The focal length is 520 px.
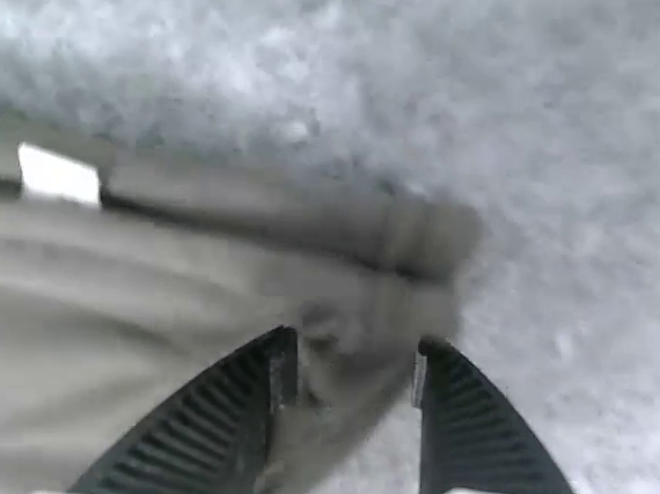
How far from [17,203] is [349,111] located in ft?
0.255

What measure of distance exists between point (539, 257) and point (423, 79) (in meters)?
0.051

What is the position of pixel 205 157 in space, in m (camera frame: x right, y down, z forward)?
(-0.027, -0.020, 0.115)

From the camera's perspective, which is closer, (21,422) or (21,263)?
(21,263)

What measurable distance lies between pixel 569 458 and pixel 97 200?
0.153 metres

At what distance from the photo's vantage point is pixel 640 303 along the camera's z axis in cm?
12.8

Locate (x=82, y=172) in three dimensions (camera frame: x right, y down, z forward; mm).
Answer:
(-54, -16, 114)

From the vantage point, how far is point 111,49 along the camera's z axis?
0.345ft

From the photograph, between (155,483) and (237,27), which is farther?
(237,27)

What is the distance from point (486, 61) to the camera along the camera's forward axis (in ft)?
0.323

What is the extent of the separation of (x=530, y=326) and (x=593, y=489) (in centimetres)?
7.5

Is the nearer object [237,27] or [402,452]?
[237,27]

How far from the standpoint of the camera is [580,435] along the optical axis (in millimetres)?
155

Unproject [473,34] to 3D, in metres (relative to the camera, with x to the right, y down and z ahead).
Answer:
(0.026, -0.039, 0.096)

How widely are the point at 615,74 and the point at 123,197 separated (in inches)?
4.06

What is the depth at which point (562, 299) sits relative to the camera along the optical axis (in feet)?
0.422

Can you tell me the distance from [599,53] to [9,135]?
12.1 cm

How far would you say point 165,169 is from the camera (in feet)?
0.374

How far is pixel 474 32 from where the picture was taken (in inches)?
3.78

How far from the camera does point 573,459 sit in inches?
6.33

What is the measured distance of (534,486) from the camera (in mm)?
80

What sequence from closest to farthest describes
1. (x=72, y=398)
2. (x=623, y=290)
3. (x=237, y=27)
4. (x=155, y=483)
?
(x=155, y=483) → (x=237, y=27) → (x=623, y=290) → (x=72, y=398)

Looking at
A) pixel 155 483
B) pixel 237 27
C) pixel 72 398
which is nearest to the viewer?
pixel 155 483
